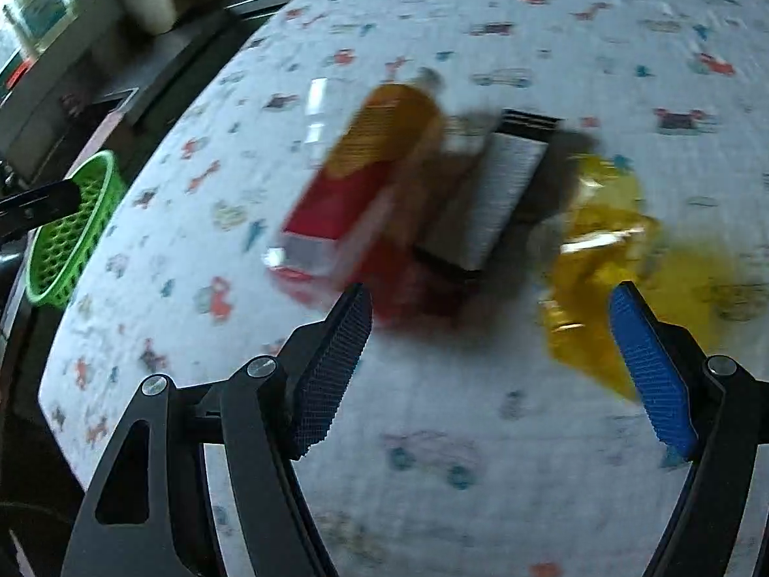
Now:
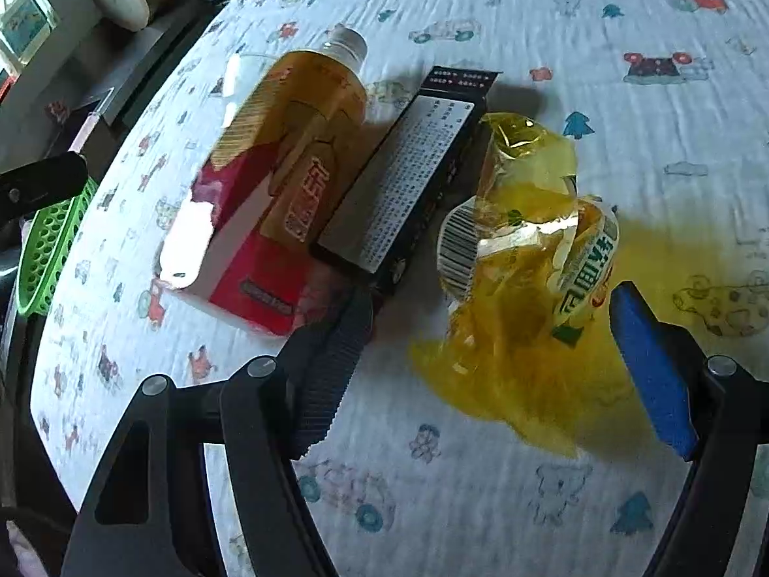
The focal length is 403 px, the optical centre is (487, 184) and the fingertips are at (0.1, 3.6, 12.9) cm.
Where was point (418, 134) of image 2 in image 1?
[499, 163]
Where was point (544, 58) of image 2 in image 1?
[590, 108]
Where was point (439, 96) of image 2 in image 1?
[510, 134]
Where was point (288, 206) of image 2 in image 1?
[399, 215]
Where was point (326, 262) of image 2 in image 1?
[424, 262]
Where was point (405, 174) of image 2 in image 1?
[493, 195]
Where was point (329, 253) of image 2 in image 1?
[429, 255]
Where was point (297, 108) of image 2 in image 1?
[406, 133]
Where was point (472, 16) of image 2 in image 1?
[526, 66]
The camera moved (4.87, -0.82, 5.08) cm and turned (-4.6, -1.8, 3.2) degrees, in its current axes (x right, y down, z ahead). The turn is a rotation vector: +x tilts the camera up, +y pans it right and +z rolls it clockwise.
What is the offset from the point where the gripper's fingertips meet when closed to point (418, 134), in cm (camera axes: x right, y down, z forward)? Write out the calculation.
Same point in image 1: (499, 163)
Lens distortion: small
Corrected for the turn = (499, 163) rotated by (4.6, 1.8, -3.2) degrees = (510, 129)
Shift in x = 510 − 418 = 92 px
Pixels from centre = 510 − 487 = 23 px
Depth = (focal length × move right − pixels from centre × move ahead) / shift = (403 × 4.87 − 23 × 5.08) / 92 = (1962.61 − 116.84) / 92 = 1845.77 / 92 = 20.1 cm
Right of the camera = (x − centre x) × depth / focal length = (418 − 487) × 20.1 / 403 = -3.4 cm
Down from the camera = (y − centre y) × depth / focal length = (134 − 184) × 20.1 / 403 = -2.5 cm
Offset = (right, down, depth) − fingertips = (-3.4, -2.5, 20.1) − (0.1, 3.6, 12.9) = (-3.5, -6.1, 7.2) cm
Between the fingers? no
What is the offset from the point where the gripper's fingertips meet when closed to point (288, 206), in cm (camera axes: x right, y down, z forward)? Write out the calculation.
Same point in image 1: (399, 215)
Lens distortion: too large to triangulate
Depth by eye ≈ 16.2 cm
Right of the camera ≈ -8.8 cm
Down from the camera ≈ 1.0 cm
Offset = (right, down, depth) − fingertips = (-8.8, 1.0, 16.2) − (0.1, 3.6, 12.9) = (-8.9, -2.6, 3.3) cm
Between the fingers? no
